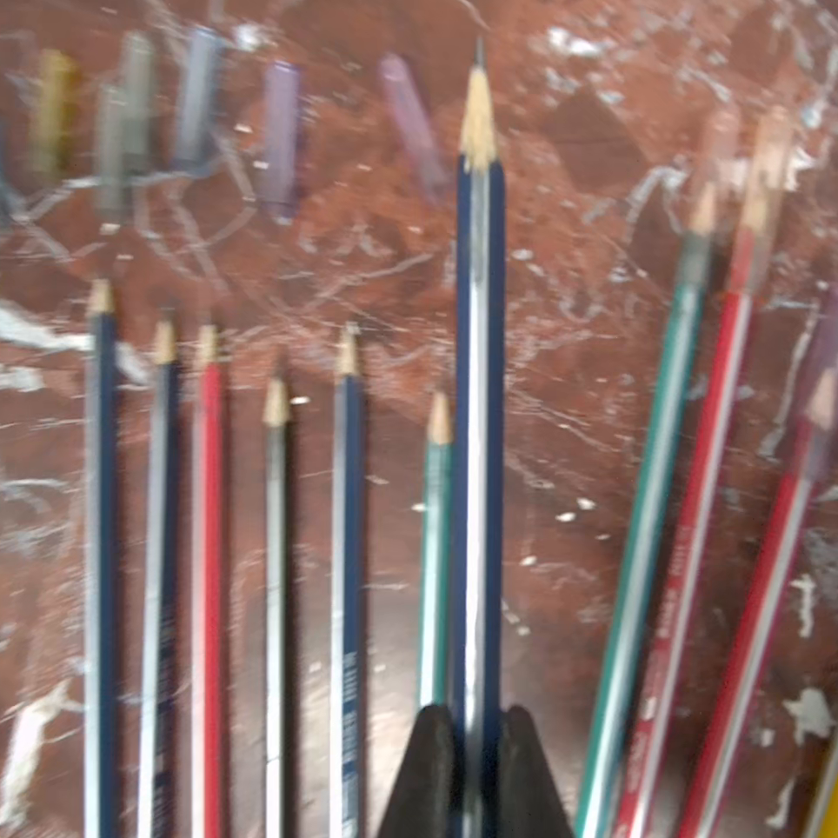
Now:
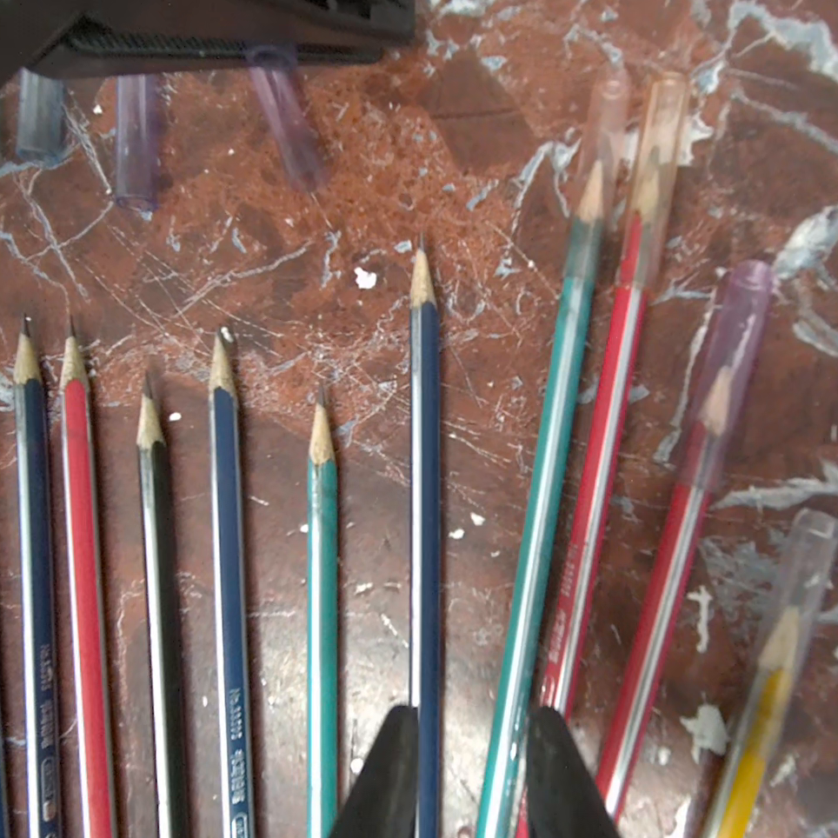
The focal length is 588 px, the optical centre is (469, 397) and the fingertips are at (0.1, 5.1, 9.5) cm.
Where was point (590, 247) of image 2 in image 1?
[703, 257]
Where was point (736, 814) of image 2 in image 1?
out of view
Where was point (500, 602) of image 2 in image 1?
[606, 583]
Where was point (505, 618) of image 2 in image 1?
[611, 598]
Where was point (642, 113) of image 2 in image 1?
[751, 143]
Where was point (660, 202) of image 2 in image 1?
[769, 220]
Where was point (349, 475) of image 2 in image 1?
[464, 458]
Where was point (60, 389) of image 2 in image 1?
[195, 371]
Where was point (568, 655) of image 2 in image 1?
[679, 632]
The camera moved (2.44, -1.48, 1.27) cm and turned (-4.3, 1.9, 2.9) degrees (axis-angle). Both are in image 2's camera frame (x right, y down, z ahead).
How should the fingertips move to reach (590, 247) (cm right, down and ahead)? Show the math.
Same point in image 1: (703, 257)
Lens distortion: small
With the camera's turn undone = (703, 257) rotated by (4.3, -1.9, -2.9) degrees = (677, 200)
Parallax in x = 677 - 590 = 87 px
Pixels from centre = 677 - 469 = 208 px
Depth = (focal length * move right - pixels from centre * move ahead) / parallax = (588 * 2.44 - 208 * 1.27) / 87 = (1434.72 - 264.16) / 87 = 1170.56 / 87 = 13.5 cm
Right of the camera ≈ 2.8 cm
Down from the camera ≈ -3.2 cm
From the fingertips = (right, down, depth) - fingertips = (2.8, -3.2, 13.5) - (0.1, 5.1, 9.5) = (2.7, -8.3, 4.0) cm
Between the fingers? no
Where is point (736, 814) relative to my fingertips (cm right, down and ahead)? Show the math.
Same point in image 1: out of view, so can't triangulate
Estimated depth ≈ 12.0 cm
Right of the camera ≈ 5.5 cm
Down from the camera ≈ 8.0 cm
From the fingertips = (right, down, depth) - fingertips = (5.5, 8.0, 12.0) - (0.1, 5.1, 9.5) = (5.4, 2.9, 2.5) cm
Between the fingers? no
